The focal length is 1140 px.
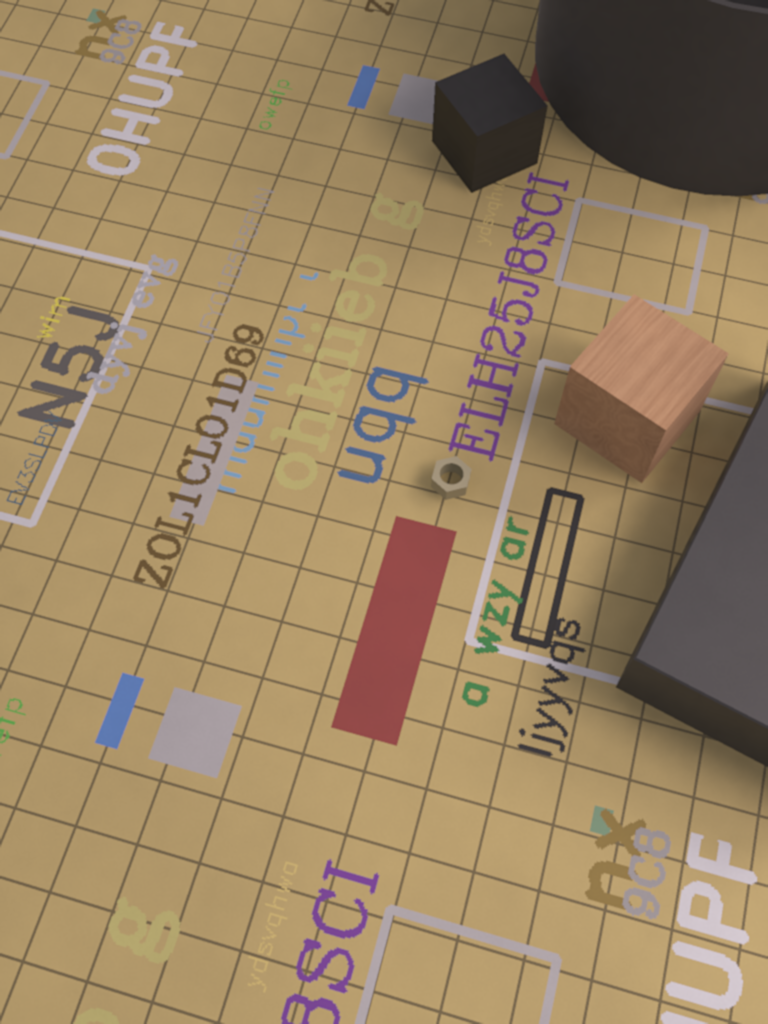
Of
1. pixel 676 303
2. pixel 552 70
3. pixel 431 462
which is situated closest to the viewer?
pixel 431 462

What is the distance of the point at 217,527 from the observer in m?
0.506

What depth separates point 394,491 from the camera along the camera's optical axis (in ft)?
1.685

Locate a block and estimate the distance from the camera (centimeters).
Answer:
[638, 387], 48.1 centimeters

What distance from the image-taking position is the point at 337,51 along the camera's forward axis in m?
0.630

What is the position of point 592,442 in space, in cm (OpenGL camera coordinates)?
(9.5, 3.2, -51.8)

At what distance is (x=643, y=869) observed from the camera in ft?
1.455

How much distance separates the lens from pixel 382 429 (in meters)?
0.527

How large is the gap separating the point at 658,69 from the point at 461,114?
9.4 cm

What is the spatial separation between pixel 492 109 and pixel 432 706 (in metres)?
0.292

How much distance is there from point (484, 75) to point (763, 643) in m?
0.311

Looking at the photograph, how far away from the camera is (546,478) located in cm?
51.7

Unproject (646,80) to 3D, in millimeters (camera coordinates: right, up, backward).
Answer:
(124, 203, -538)

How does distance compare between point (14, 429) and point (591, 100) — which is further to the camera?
point (591, 100)

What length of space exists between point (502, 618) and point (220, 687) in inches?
4.82

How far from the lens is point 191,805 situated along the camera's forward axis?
0.454m

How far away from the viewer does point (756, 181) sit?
577 mm
